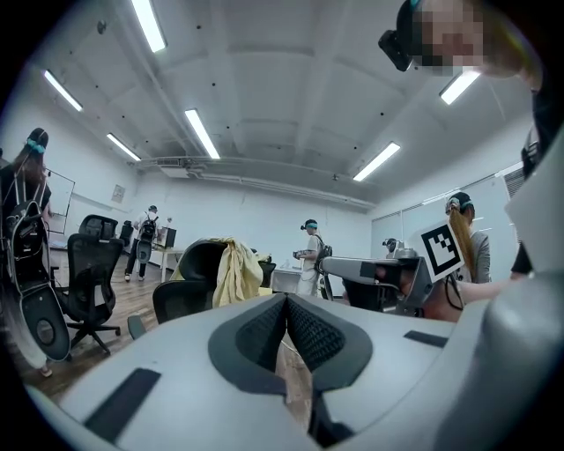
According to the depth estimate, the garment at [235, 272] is 0.41 meters from the camera.
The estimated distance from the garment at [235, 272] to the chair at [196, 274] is 0.17 meters.
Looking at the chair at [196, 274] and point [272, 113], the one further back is point [272, 113].
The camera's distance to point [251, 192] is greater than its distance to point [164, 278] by 1.48 meters.
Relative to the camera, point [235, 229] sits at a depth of 3.56 meters.
